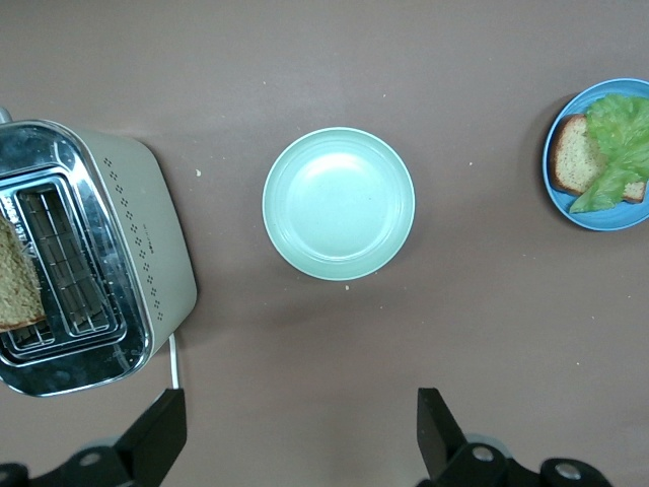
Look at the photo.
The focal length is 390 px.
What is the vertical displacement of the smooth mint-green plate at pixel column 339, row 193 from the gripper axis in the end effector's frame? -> 4.0 in up in the wrist view.
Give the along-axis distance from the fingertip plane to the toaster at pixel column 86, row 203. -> Something like 7.3 in.
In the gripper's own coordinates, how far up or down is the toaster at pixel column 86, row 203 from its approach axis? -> It's 3.4 in up.
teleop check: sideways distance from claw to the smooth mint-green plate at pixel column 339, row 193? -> For the smooth mint-green plate at pixel column 339, row 193: 1.0 in right.
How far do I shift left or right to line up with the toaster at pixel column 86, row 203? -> Best guess: 7.9 in left.
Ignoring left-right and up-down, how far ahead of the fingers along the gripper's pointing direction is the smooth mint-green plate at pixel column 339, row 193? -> The smooth mint-green plate at pixel column 339, row 193: 14.7 in.
